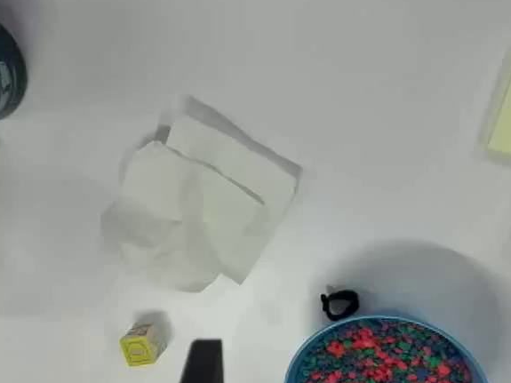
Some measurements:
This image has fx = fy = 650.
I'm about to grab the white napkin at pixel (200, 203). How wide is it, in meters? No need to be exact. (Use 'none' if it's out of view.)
0.15 m.

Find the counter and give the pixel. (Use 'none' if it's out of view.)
(363, 58)

